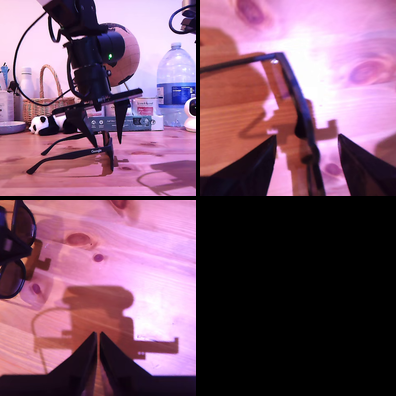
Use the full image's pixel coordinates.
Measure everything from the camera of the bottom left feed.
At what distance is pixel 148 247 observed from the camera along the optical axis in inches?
9.88

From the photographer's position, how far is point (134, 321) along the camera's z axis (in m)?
0.245

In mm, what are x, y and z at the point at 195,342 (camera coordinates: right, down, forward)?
(121, 55, 231)

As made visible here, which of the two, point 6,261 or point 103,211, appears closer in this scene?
point 6,261

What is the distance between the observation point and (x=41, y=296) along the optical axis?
269mm

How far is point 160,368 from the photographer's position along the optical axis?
23.5 centimetres

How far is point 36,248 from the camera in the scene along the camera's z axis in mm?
277

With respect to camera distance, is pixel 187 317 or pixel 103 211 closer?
pixel 187 317

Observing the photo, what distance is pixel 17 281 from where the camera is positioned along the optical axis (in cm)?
26.6

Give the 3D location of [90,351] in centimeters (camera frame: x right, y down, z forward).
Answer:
(-0.4, 2.9, 10.0)

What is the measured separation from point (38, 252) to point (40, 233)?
0.029 meters

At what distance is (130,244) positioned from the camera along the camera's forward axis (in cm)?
25.5

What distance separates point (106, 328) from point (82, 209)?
0.175m

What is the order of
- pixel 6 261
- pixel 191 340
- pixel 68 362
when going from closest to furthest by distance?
pixel 68 362 → pixel 6 261 → pixel 191 340

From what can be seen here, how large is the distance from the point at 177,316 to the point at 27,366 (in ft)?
0.706

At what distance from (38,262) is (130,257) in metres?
0.136

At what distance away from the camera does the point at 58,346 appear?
25.9cm

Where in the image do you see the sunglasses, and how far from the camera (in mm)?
(10, 277), 253 mm
